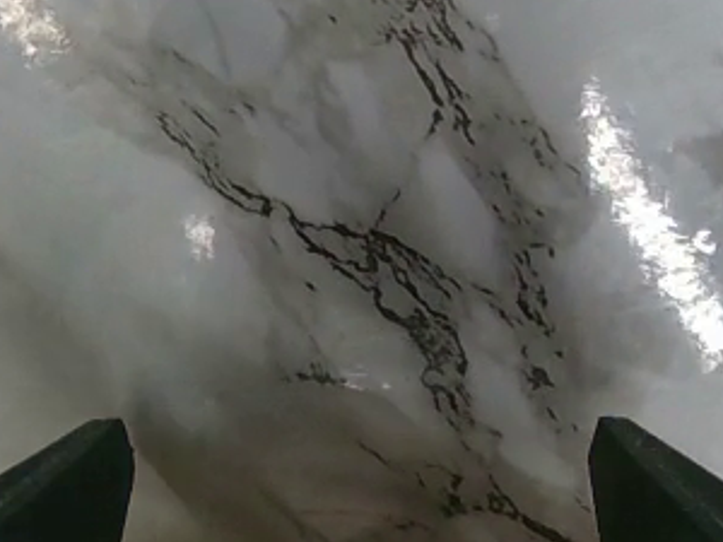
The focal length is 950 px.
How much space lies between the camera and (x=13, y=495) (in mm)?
110

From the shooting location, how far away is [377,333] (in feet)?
0.50

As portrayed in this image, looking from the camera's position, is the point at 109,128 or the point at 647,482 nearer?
the point at 647,482

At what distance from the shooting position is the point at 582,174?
14.2 cm

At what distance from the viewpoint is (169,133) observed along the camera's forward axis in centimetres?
14.0

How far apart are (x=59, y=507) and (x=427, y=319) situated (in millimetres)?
63

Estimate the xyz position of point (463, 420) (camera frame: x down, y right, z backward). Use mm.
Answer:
(25, 17, -160)

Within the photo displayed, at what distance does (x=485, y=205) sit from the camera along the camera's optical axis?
5.69 inches

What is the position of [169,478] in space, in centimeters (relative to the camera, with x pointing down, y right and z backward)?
(3.6, -3.3, -16.4)

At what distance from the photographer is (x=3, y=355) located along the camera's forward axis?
0.15 m

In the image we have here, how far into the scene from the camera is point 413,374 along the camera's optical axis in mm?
156

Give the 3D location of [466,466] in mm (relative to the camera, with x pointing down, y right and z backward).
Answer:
(34, 18, -163)

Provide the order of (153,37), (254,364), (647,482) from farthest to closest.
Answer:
(254,364) → (153,37) → (647,482)

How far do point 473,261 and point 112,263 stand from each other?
5.6 cm

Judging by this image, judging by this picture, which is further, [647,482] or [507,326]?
[507,326]

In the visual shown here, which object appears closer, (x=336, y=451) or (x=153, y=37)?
(x=153, y=37)

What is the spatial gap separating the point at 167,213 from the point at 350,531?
0.07m

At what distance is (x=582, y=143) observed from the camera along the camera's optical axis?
0.14 m

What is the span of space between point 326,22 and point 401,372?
2.24 inches

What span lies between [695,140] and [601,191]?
0.02 m

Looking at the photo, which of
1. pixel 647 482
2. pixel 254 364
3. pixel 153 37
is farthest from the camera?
pixel 254 364

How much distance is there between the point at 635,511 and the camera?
11.9 centimetres
